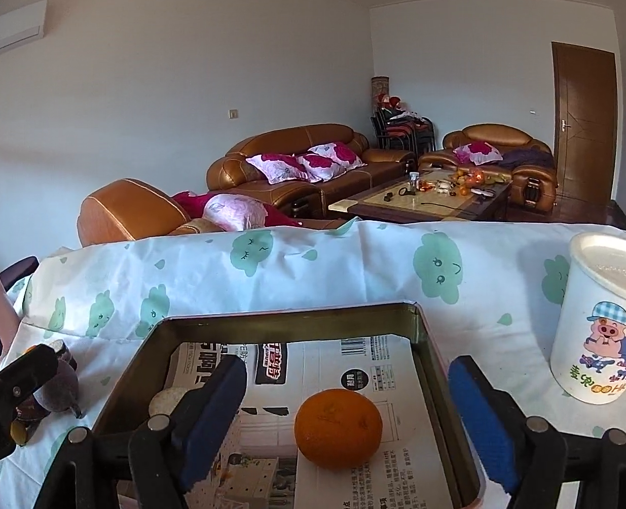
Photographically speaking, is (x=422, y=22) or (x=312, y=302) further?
(x=422, y=22)

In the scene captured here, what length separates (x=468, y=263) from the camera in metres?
0.250

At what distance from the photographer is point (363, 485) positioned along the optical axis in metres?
0.130

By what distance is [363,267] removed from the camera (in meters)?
0.268

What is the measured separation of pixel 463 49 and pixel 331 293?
4.466m

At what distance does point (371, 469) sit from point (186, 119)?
2.776m

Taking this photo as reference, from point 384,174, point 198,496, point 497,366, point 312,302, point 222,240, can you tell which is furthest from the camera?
point 384,174

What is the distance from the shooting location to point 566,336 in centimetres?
15.1

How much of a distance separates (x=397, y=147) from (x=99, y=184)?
3400 mm

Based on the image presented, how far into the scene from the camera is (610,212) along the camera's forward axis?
8.249ft

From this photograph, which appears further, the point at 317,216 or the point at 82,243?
the point at 317,216

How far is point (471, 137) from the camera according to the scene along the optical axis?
326.6 centimetres

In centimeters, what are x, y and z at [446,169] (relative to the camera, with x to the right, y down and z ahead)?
(139.1, -92.4, 299.4)

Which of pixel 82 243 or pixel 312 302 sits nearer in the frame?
pixel 312 302

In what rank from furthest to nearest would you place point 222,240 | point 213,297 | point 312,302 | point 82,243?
point 82,243 → point 222,240 → point 213,297 → point 312,302

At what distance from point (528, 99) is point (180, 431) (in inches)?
174.38

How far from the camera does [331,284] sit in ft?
0.876

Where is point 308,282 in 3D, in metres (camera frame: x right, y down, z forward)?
(-0.004, 0.025, 0.270)

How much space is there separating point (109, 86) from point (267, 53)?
1.662 m

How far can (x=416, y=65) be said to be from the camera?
3.648 m

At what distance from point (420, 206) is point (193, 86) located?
7.070 feet

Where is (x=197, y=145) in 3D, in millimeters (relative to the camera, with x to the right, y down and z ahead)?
(-1020, -949, 2476)

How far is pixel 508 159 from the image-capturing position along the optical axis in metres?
2.752
